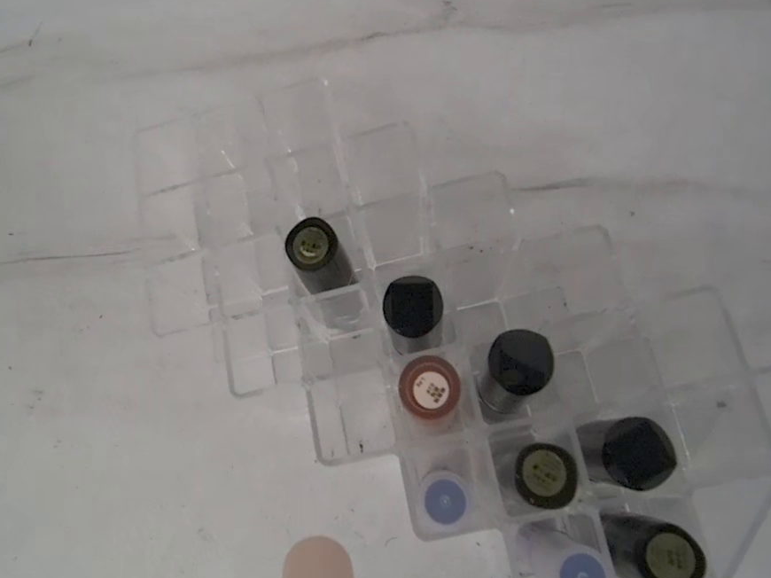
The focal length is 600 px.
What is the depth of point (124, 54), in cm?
34.2
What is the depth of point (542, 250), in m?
0.271
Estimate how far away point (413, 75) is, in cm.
30.4
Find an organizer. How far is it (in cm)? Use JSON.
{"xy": [250, 167], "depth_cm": 31.0}
